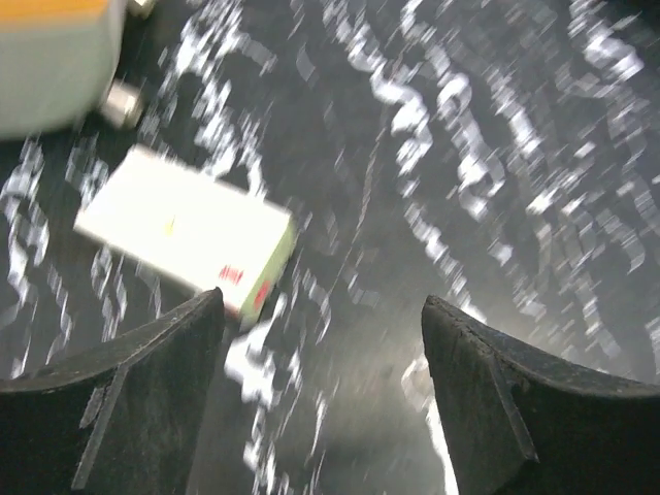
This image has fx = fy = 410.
Determine the axial distance between the fingertips and the white box located at x=180, y=232. I need it in centimetres.

About 6.9 cm.

For alignment with the white box located at x=180, y=232, is a left correction of the hand required?

Yep.

